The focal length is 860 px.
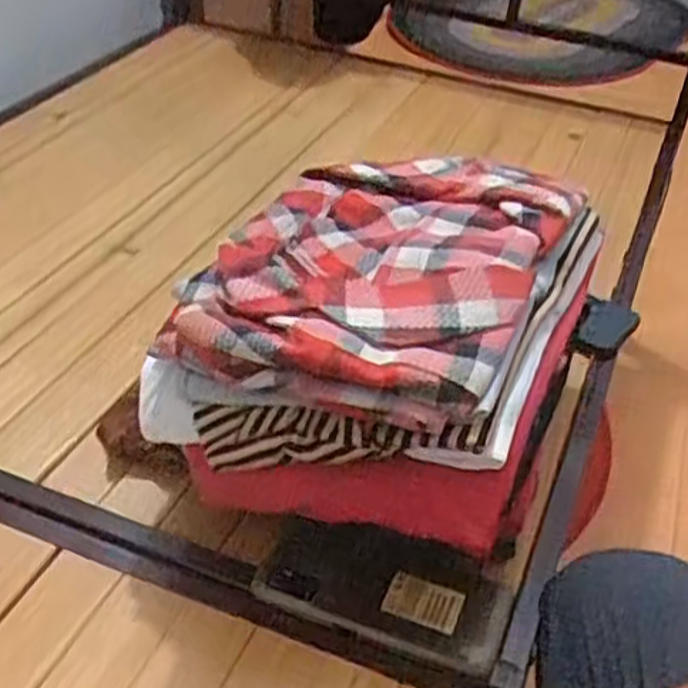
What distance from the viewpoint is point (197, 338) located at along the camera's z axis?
478 millimetres

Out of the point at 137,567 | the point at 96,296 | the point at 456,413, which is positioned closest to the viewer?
the point at 456,413

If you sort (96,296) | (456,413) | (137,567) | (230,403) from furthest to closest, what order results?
(96,296)
(137,567)
(230,403)
(456,413)

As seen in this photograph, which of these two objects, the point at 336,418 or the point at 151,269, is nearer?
the point at 336,418

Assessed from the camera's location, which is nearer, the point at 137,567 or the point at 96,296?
the point at 137,567

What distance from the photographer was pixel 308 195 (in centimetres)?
62.3

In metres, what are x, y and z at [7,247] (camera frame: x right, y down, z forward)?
(-0.324, -0.092, 0.843)

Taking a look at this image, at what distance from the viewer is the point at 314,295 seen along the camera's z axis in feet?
1.68

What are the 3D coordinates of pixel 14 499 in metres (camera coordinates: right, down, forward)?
(-0.236, 0.111, 0.616)

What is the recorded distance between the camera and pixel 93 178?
1141 millimetres

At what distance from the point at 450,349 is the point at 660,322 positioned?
46.72 inches

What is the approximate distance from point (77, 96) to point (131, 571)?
0.71 meters

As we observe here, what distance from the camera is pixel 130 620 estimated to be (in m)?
0.54

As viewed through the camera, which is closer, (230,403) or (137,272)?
(230,403)

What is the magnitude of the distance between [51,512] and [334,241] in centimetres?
27.5

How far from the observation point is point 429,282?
522 millimetres

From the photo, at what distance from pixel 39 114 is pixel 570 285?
2.493 feet

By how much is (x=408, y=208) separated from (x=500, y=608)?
0.29m

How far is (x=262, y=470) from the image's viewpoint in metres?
0.50

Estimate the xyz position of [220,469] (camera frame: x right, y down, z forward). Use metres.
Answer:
(-0.074, 0.075, 0.511)

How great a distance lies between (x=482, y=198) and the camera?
0.62 m

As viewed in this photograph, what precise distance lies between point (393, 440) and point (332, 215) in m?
0.21

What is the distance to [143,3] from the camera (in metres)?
1.42
